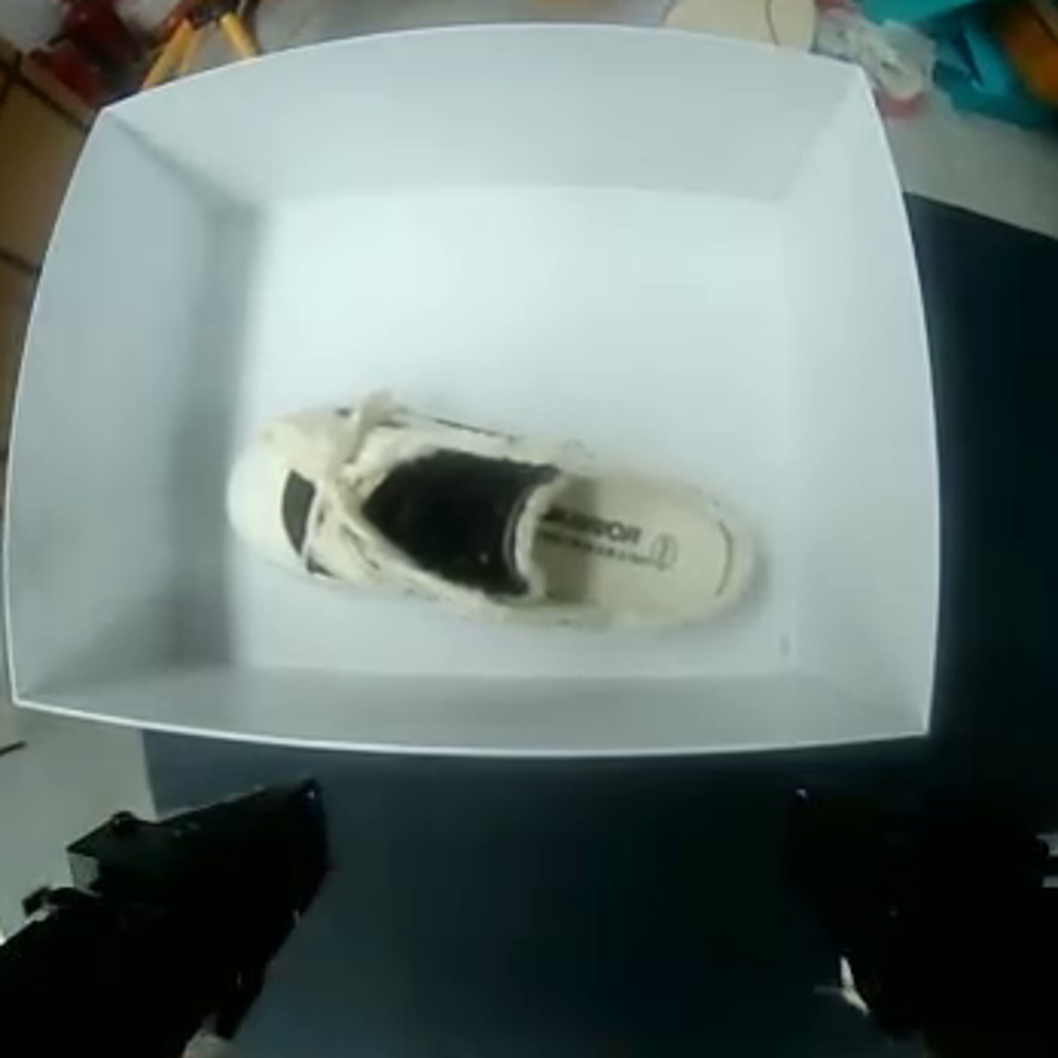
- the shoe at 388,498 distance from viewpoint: 27 centimetres
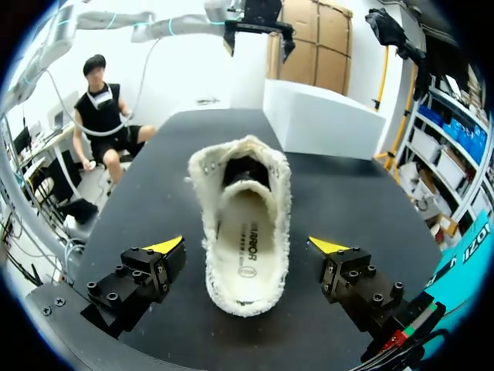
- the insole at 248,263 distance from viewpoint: 14 centimetres
